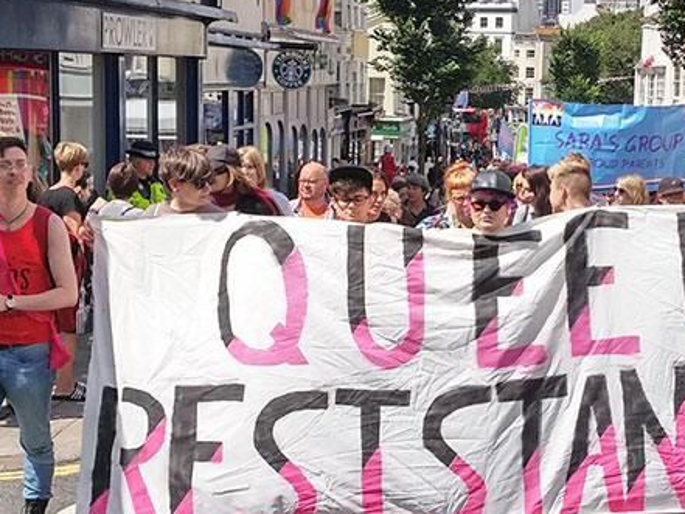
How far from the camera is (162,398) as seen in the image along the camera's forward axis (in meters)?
6.32

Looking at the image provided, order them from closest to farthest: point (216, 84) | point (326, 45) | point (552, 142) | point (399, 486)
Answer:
point (399, 486), point (552, 142), point (216, 84), point (326, 45)

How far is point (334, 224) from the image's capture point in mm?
6553

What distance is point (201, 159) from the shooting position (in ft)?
22.5

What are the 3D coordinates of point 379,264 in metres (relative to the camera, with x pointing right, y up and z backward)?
(0.17, -0.03, -6.53)

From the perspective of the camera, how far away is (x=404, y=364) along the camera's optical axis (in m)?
6.39

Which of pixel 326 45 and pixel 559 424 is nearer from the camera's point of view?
pixel 559 424

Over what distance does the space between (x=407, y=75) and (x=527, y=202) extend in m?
42.7

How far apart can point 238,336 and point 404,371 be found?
745 mm

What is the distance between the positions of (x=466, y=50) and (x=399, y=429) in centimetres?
4578

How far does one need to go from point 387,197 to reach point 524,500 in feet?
9.31

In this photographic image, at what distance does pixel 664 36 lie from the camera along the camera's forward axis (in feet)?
120

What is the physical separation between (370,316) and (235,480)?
94 cm

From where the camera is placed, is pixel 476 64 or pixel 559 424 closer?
pixel 559 424

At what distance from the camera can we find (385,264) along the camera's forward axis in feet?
21.4

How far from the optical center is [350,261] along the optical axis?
21.4ft

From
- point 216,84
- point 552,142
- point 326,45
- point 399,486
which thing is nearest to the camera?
point 399,486

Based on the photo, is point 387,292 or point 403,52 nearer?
point 387,292

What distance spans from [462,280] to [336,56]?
47448 millimetres

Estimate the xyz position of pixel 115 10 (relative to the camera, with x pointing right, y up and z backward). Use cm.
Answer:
(-254, 277, -1657)

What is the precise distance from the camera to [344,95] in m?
58.9

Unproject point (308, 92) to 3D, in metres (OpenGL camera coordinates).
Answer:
(-1.03, 5.00, -44.46)

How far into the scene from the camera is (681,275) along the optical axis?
258 inches
